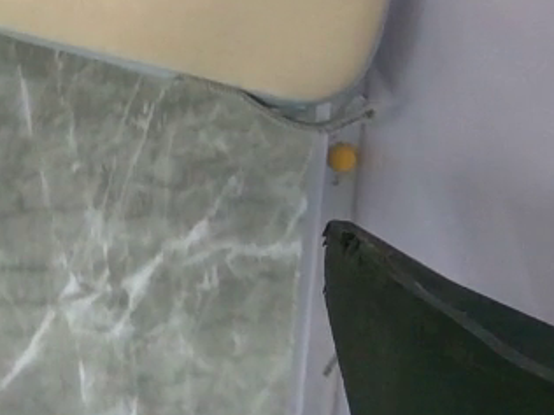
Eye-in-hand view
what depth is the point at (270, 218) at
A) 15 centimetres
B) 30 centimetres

B

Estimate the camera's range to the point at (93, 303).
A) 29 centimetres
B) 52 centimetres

A

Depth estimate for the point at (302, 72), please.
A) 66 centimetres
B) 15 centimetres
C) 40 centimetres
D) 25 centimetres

D

